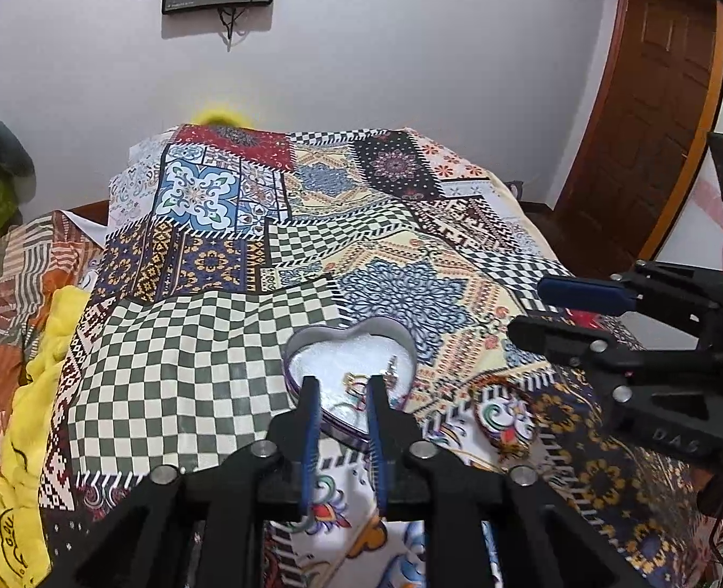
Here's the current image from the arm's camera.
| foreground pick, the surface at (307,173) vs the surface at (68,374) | The surface at (68,374). |
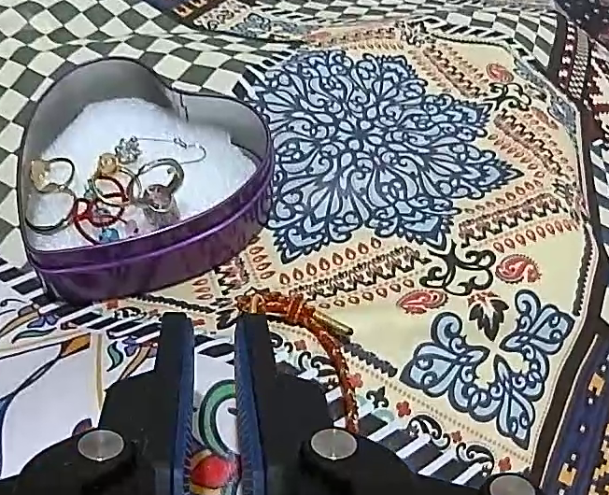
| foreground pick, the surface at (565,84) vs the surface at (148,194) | The surface at (148,194). |
